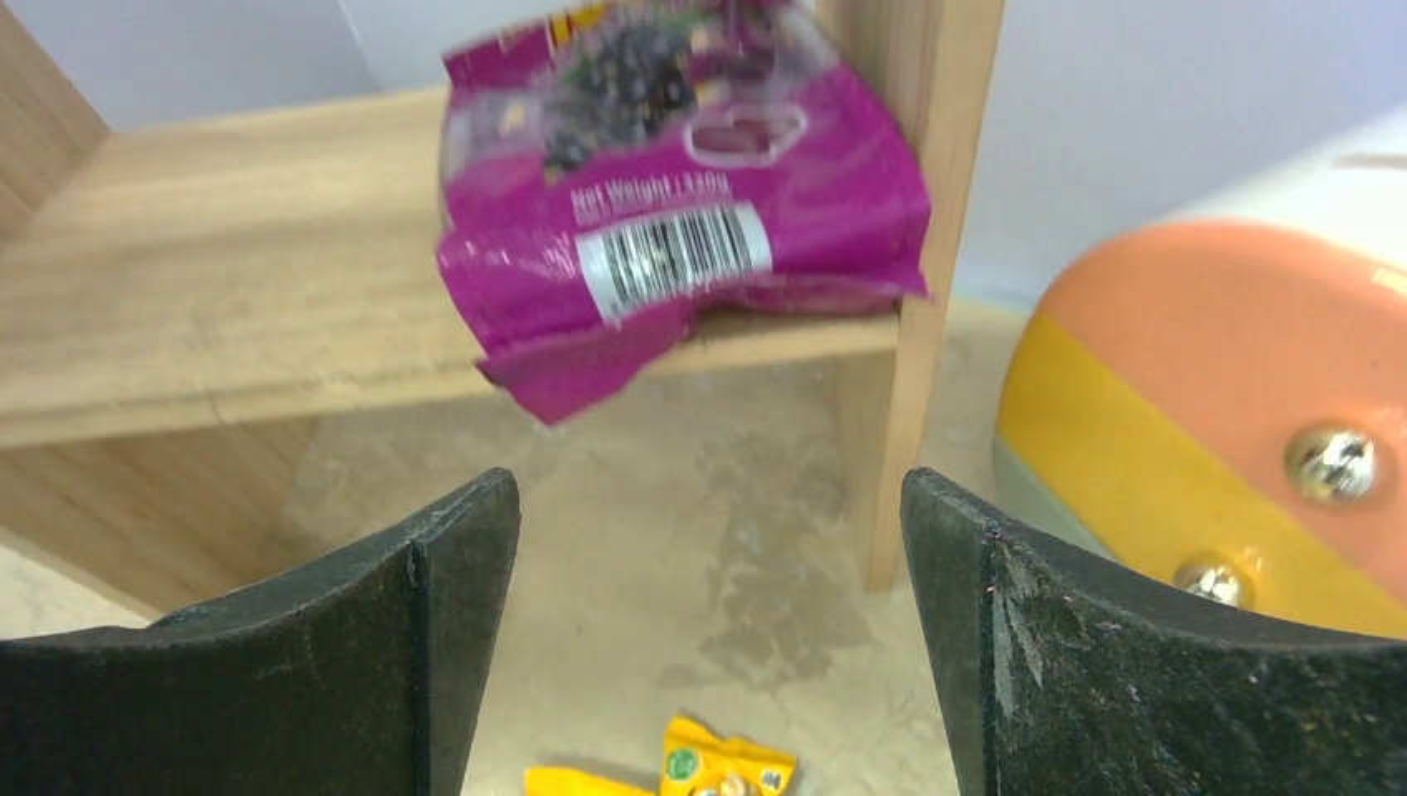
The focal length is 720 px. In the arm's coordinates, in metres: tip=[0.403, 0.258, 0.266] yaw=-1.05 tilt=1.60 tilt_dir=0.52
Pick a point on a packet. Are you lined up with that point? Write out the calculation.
Packet: pixel (715, 766)
Going straight down, the gripper lands at: (780, 784)
Error right in the picture ≈ -0.029 m
Error up in the picture ≈ 0.004 m
Picture right, in the arm's axes = (cos(yaw), sin(yaw)) = (cos(-1.05), sin(-1.05)) = (0.498, -0.867)
Picture up, in the arm's axes = (-sin(yaw), cos(yaw)) = (0.867, 0.498)
Move = error right * picture right + error up * picture up = -0.029 * (0.498, -0.867) + 0.004 * (0.867, 0.498) = (-0.011, 0.027) m
New position = tip + move = (0.403, 0.258) + (-0.011, 0.027) = (0.392, 0.285) m
Length of the move = sqrt((-0.011)^2 + 0.027^2) = 0.029 m
Lined up (within 0.02 m)? 0.029 >= 0.02, so no
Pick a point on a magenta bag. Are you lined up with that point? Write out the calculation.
Magenta bag: pixel (681, 169)
Going straight down, the gripper lands at: (780, 784)
Error right in the picture ≈ -0.005 m
Error up in the picture ≈ 0.082 m
Picture right, in the arm's axes = (cos(yaw), sin(yaw)) = (cos(-1.05), sin(-1.05)) = (0.498, -0.867)
Picture up, in the arm's axes = (-sin(yaw), cos(yaw)) = (0.867, 0.498)
Move = error right * picture right + error up * picture up = -0.005 * (0.498, -0.867) + 0.082 * (0.867, 0.498) = (0.069, 0.045) m
New position = tip + move = (0.403, 0.258) + (0.069, 0.045) = (0.472, 0.303) m
Length of the move = sqrt(0.069^2 + 0.045^2) = 0.082 m
Lined up (within 0.02 m)? 0.082 >= 0.02, so no
